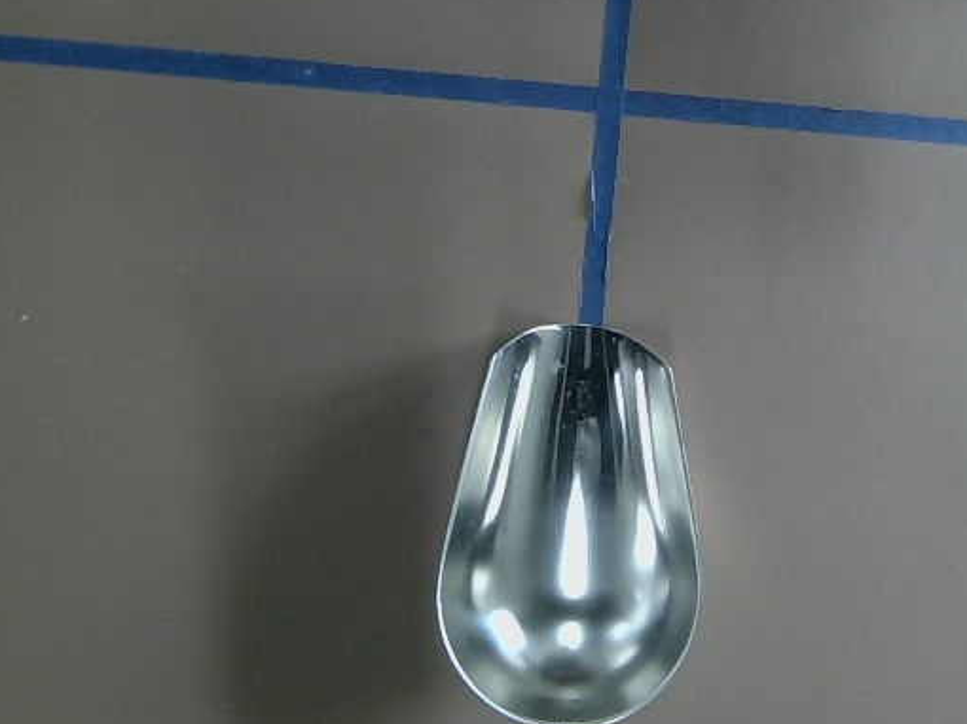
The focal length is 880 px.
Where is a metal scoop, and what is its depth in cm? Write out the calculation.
Position in the image: (567, 569)
Edges: (448, 538), (696, 593)
Size in the image = √((696 − 448)² + (593 − 538)²) = 254 px
Real size ≈ 9.6 cm
Depth = focal length × real size / size in the image = 880 × 9.6 / 254 = 33.3 cm
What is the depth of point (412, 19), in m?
0.34
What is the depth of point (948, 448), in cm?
36.4
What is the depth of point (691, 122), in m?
0.35
